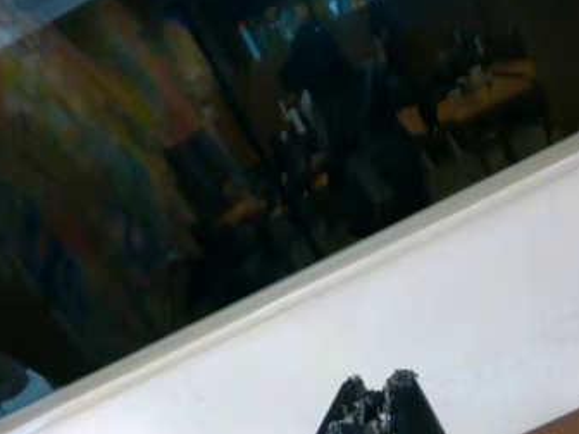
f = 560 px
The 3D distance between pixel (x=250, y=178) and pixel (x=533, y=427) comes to 22.7 in.
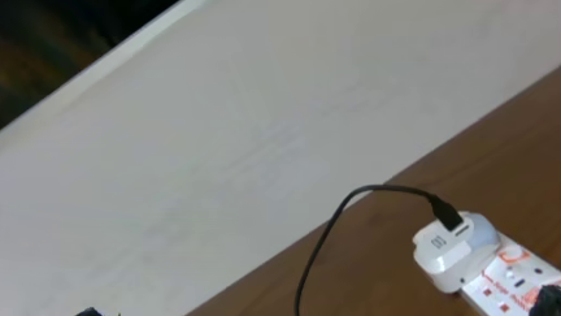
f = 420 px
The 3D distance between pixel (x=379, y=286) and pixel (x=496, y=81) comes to 15.1 in.
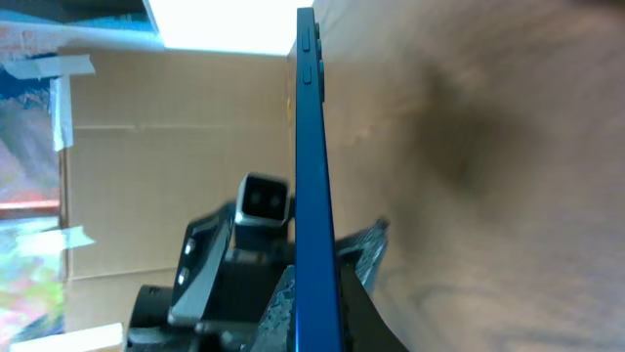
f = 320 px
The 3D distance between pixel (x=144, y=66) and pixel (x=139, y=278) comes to 21.4 in.
